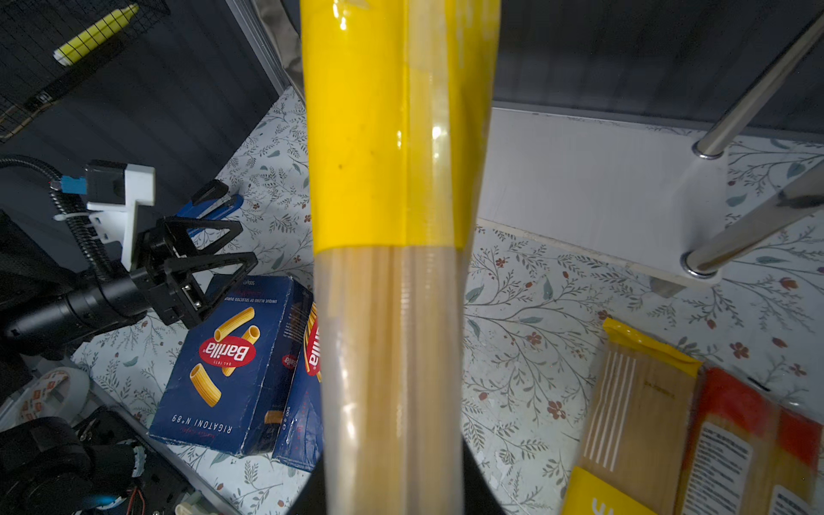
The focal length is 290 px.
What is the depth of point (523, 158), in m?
0.417
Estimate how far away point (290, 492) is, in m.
0.346
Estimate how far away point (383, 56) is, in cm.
6.5
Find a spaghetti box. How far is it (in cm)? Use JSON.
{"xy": [221, 406], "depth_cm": 34.2}
